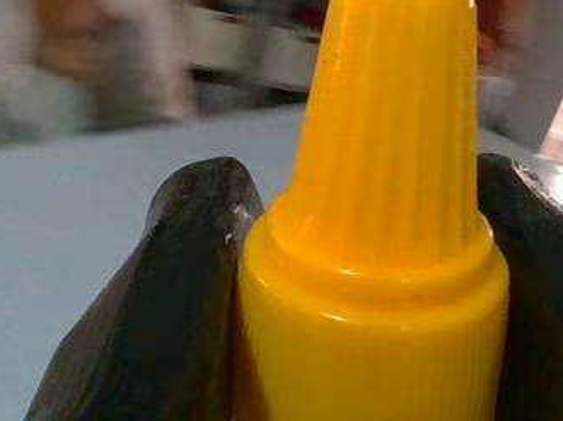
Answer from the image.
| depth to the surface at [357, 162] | 6.2 cm |
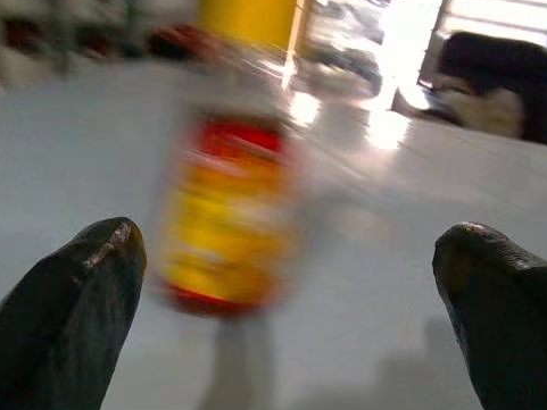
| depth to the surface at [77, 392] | 6.8 cm |
